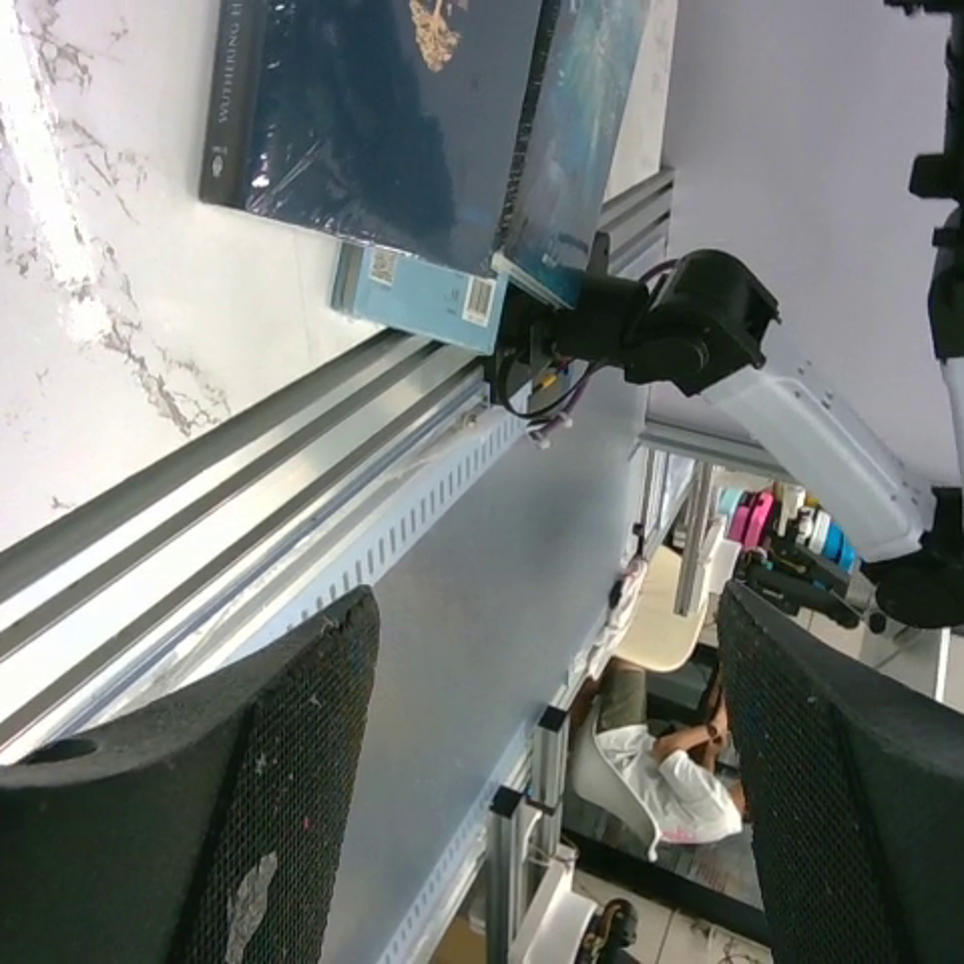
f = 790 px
Query: Which way, left or right, would I slide the gripper in a photo edit to move it away from the navy book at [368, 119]?
Result: right
Query: Which edge of the image, left or right, is the gripper closer to than the navy book is?
Result: right
